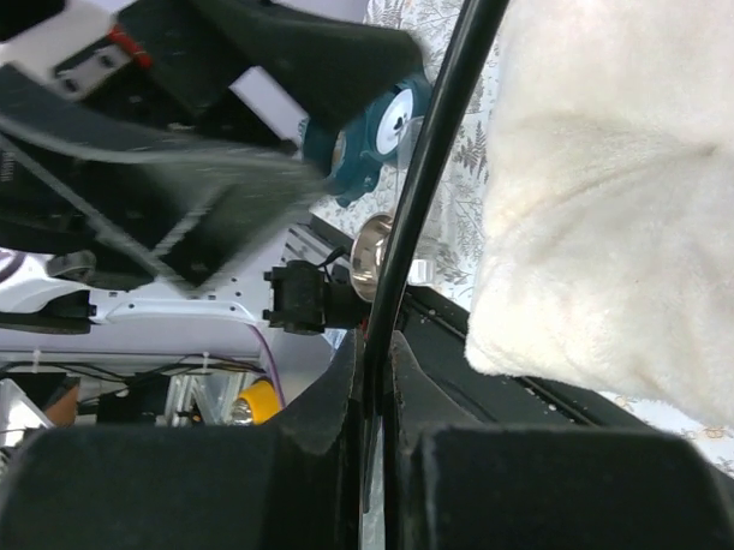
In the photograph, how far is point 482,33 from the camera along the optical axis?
0.081 m

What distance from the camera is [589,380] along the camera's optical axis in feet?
0.966

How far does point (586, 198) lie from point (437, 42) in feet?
1.290

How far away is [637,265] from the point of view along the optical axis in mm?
261

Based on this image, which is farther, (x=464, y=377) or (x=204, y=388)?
(x=204, y=388)

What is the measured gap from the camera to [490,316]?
1.159ft

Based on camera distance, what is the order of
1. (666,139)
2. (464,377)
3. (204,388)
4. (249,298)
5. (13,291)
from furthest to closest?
(204,388), (249,298), (464,377), (13,291), (666,139)

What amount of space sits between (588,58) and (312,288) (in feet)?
1.261

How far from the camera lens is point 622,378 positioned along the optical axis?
268 millimetres

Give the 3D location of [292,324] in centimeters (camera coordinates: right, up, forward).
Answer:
(-9.0, -6.0, 56.9)

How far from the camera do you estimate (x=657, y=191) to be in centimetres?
28.2

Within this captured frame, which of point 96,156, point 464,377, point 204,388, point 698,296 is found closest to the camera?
point 96,156

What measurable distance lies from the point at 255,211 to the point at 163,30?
0.114m

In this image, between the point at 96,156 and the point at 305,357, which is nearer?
the point at 96,156

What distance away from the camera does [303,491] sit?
0.135ft

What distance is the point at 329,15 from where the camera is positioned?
79.1 cm

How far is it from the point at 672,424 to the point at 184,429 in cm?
38.8

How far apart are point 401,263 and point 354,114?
143mm

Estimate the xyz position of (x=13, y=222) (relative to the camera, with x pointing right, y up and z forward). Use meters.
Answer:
(-0.177, 0.026, 0.237)

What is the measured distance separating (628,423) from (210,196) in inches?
13.84

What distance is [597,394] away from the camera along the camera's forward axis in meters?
0.379

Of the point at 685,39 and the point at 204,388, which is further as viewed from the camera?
the point at 204,388

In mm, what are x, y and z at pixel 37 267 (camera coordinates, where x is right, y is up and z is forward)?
(-251, 6, 362)
